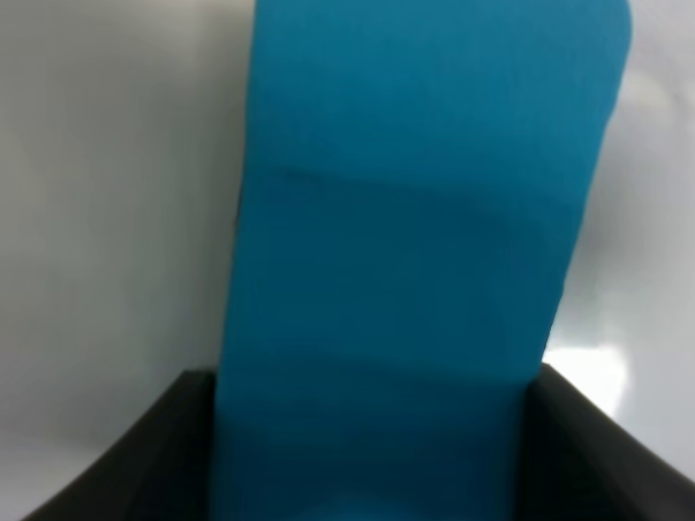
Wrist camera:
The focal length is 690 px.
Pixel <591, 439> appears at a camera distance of 9.6 centimeters.
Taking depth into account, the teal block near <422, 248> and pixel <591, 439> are 3.5 centimeters apart.
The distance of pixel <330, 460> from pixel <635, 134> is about 7.3 centimeters.
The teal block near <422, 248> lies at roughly 10.4 centimeters from the camera.
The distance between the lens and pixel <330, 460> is 11.2 centimeters.
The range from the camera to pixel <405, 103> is 9.8 centimeters.
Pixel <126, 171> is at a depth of 11.2 centimeters.
